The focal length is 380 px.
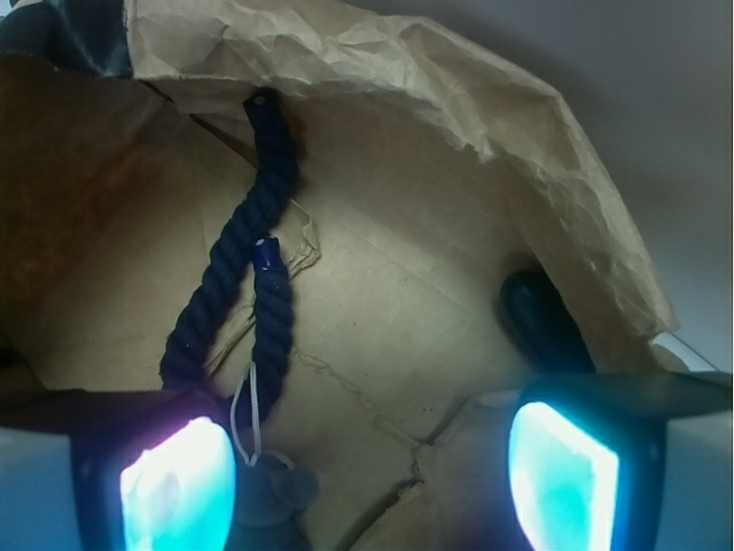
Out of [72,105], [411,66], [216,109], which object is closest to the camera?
[411,66]

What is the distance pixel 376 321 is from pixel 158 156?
5.48 inches

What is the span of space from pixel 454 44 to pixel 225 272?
4.94 inches

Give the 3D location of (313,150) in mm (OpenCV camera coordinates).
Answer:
(-17, -60, 175)

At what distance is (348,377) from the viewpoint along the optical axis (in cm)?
18.0

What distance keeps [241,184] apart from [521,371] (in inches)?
6.34

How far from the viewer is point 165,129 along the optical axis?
0.187 m

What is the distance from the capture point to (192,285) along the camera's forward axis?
18.5 centimetres

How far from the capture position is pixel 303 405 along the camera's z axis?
7.11 inches

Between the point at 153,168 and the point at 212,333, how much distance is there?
9.3 cm

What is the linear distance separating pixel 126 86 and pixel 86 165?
4.3 centimetres

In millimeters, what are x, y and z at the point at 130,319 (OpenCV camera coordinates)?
(-110, 20, 185)

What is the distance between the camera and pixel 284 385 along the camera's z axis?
0.596 ft

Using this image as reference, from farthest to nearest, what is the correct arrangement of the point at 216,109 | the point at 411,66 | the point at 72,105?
the point at 216,109 → the point at 72,105 → the point at 411,66

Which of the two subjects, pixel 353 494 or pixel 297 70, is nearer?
pixel 297 70

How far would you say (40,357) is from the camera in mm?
185

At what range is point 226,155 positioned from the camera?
0.188 metres

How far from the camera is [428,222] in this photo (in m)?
0.176

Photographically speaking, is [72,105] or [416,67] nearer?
[416,67]

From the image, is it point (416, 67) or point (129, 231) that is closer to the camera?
point (416, 67)

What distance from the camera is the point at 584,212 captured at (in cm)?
8.2

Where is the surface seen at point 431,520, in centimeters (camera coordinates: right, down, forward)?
(3.8, 11.2, 17.1)

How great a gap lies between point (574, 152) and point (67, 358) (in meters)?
0.231
